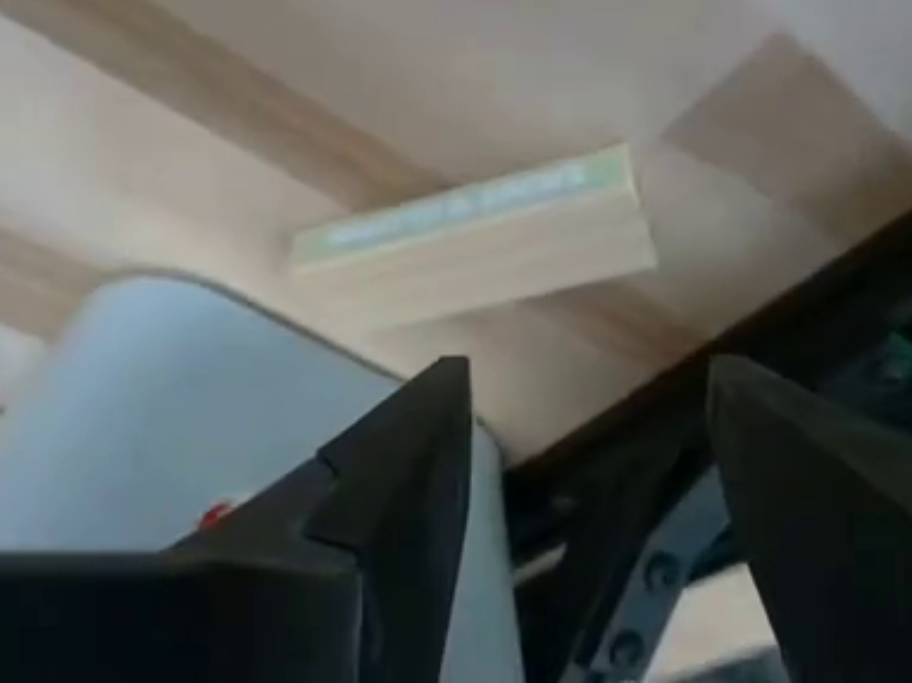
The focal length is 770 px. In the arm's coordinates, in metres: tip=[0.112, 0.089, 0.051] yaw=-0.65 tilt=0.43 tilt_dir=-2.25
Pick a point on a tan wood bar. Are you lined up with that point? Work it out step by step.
Tan wood bar: pixel (479, 239)
Going straight down, the gripper lands at: (587, 123)
Offset right in the picture ≈ -0.021 m
Offset up in the picture ≈ -0.021 m
Picture right, in the arm's axes = (cos(yaw), sin(yaw)) = (cos(-0.65), sin(-0.65)) = (0.796, -0.605)
Picture up, in the arm's axes = (-sin(yaw), cos(yaw)) = (0.605, 0.796)
Move = offset right × picture right + offset up × picture up = -0.021 × (0.796, -0.605) + (-0.021) × (0.605, 0.796) = (-0.029, -0.004) m
Target = tip + move = (0.112, 0.089) + (-0.029, -0.004) = (0.083, 0.085) m
Length of the move = √((-0.029)² + (-0.004)²) = 0.029 m
Lined up (within 0.02 m)? 0.029 ≥ 0.02, so no
